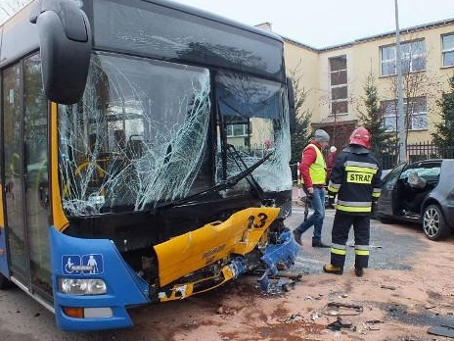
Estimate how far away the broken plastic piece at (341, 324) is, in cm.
416.6
